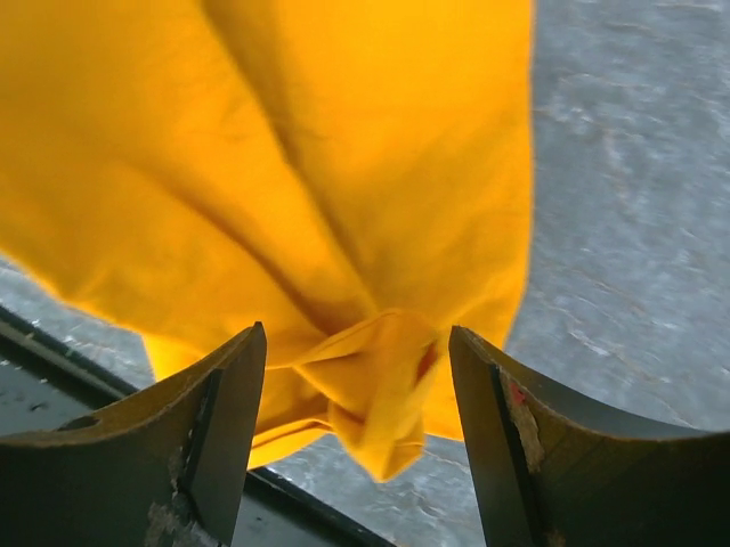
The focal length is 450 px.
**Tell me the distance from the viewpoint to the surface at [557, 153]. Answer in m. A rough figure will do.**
Maybe 0.22 m.

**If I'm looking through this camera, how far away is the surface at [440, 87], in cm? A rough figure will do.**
Close to 20 cm.

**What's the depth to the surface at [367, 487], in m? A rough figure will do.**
Roughly 0.27 m from the viewpoint.

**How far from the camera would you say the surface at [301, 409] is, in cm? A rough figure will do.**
The depth is 22 cm.

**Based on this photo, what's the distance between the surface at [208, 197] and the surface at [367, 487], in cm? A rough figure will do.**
~19 cm

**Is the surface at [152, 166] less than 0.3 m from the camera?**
Yes

